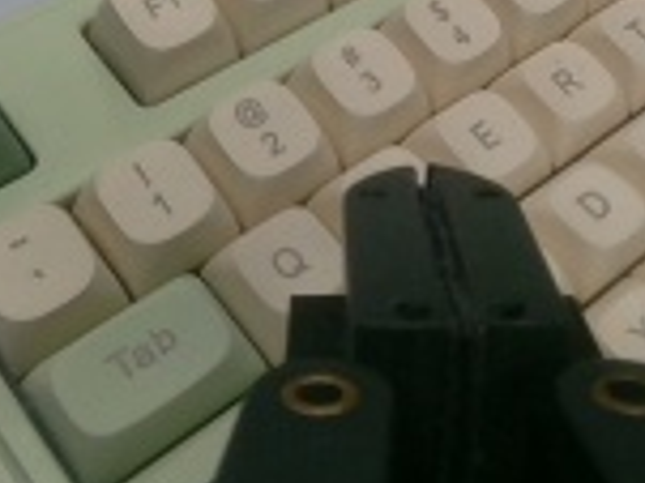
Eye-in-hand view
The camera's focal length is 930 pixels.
* **the spot at 6,211 camera depth:** 5.2 in.
* **distance between the spot at 2,472 and the spot at 523,326:** 2.8 in.
* **camera range to the spot at 476,44:** 5.8 in.
* **the spot at 181,100 distance to camera:** 5.7 in.
* **Distance (the spot at 442,126, the spot at 181,100):** 1.6 in.
* **Distance (the spot at 476,44, the spot at 506,335):** 3.2 in.
